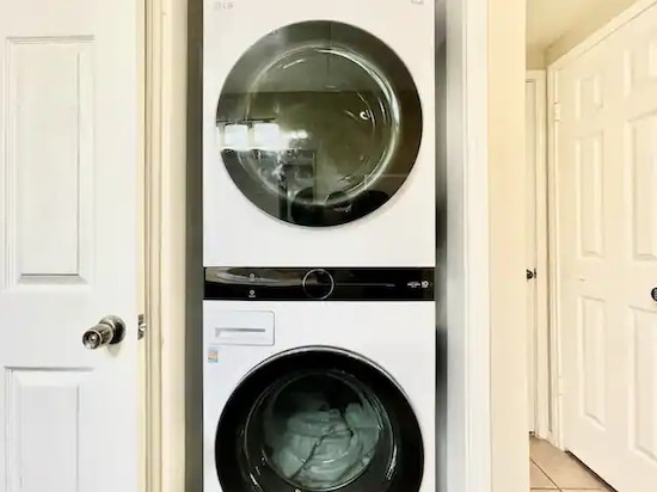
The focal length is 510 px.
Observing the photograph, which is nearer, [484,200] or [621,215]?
[484,200]

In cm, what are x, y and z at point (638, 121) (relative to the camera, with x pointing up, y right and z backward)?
(52, 129, -215)

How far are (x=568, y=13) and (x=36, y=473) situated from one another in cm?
286

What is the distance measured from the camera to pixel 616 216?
7.54ft

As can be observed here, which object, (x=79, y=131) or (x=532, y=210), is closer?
(x=79, y=131)

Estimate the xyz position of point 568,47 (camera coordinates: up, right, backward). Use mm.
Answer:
(1059, 1273, -2739)

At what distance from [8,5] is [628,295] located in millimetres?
2431

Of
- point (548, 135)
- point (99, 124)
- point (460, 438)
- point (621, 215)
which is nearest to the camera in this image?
point (99, 124)

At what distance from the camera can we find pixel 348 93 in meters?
1.45

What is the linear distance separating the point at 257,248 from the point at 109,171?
0.45m

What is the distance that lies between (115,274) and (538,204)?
94.5 inches

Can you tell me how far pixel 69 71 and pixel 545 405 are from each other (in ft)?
9.21

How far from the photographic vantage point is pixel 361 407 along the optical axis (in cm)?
150

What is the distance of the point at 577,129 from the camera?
2631mm

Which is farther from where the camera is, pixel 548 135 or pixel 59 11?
pixel 548 135

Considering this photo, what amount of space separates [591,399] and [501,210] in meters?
1.64

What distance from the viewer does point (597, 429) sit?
8.05 ft

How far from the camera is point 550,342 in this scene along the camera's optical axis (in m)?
2.88

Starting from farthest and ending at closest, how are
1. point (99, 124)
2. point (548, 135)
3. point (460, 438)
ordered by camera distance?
1. point (548, 135)
2. point (460, 438)
3. point (99, 124)

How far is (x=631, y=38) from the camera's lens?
2.19 meters

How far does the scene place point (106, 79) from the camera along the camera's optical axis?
46.9 inches

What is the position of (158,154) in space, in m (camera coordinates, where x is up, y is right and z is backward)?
(0.25, -0.46, -1.35)

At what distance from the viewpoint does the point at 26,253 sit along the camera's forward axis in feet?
3.97
